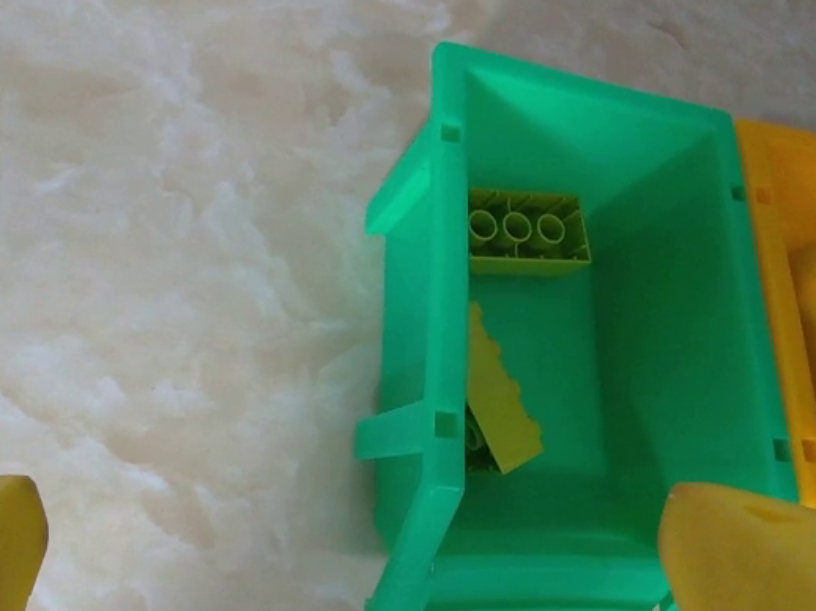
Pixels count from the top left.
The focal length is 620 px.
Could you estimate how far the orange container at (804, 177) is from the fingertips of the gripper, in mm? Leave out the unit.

259

